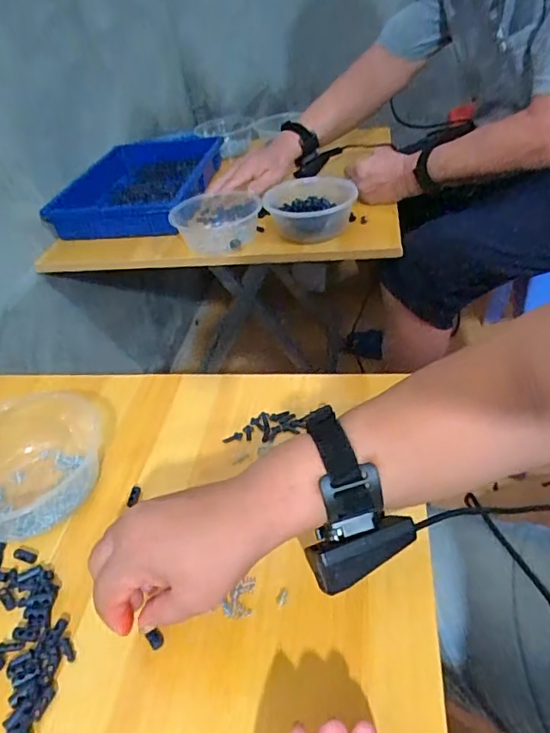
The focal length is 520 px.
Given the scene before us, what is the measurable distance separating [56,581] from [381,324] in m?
1.135

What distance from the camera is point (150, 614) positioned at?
324 millimetres

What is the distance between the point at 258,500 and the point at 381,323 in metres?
1.146

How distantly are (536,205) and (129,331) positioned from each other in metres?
0.855

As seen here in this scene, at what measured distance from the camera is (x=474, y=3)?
0.684 metres

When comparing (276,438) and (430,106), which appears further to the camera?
(430,106)

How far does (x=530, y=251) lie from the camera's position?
77.0 centimetres

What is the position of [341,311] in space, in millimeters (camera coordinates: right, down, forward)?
(172, -141, 1350)

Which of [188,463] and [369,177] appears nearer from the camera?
[188,463]

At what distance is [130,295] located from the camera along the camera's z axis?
112.4 cm

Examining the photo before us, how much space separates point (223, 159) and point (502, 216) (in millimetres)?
561

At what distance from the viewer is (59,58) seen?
0.850m

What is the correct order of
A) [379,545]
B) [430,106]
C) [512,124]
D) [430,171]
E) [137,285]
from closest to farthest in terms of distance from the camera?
[379,545], [512,124], [430,171], [430,106], [137,285]

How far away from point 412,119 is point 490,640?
93.7 centimetres

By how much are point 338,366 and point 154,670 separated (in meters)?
1.148

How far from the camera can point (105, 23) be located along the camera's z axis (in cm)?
88.4

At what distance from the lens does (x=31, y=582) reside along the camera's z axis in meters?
0.393

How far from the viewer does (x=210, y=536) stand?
29.9 centimetres

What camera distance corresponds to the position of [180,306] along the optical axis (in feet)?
4.300

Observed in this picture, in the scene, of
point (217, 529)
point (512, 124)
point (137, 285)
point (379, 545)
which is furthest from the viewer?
point (137, 285)

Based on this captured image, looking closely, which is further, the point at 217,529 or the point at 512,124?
the point at 512,124

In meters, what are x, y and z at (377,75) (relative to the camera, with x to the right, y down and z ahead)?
(0.163, -0.461, 0.829)

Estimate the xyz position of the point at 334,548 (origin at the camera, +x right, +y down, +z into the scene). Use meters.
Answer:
(0.037, 0.113, 0.325)
